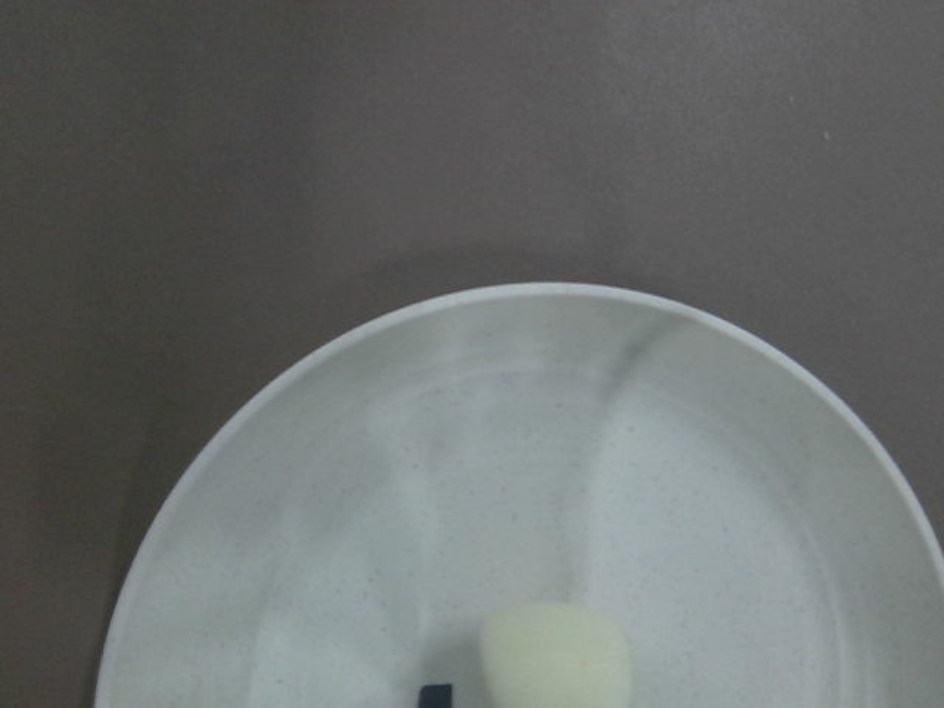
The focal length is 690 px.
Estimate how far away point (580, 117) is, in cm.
19.2
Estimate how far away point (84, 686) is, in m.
0.167
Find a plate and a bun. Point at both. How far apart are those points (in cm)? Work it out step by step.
Plate: pixel (515, 398), depth ≈ 17.7 cm
Bun: pixel (556, 661), depth ≈ 17.5 cm
Offset in the image plane ≈ 6.8 cm
Depth offset = 17.7 - 17.5 = 0.2 cm
Distance = √(offset in the image plane² + depth offset²) = √(6.8² + 0.2²) = 6.8 cm
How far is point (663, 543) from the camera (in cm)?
18.1
